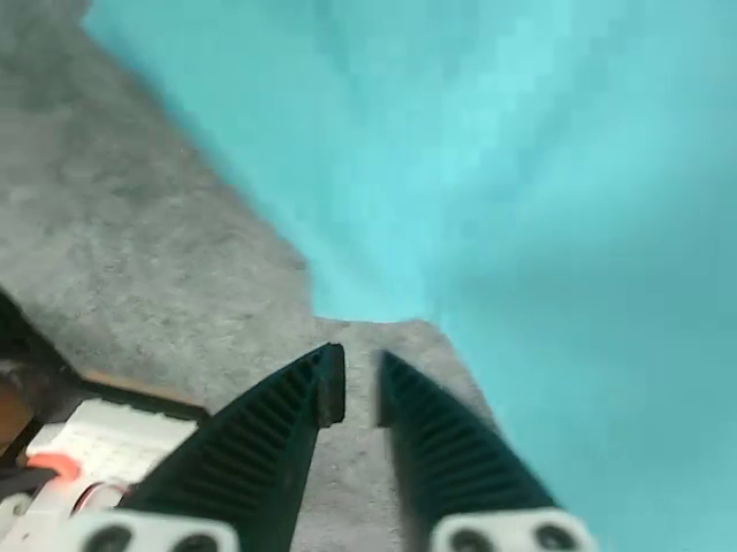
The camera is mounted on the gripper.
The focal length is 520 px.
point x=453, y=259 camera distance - 6.9 in.
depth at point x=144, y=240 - 7.4 in.
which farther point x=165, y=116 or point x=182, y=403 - Point x=182, y=403.
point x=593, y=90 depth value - 5.5 in.
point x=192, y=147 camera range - 6.5 in.
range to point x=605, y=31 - 5.2 in.
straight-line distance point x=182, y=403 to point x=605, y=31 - 8.6 in.
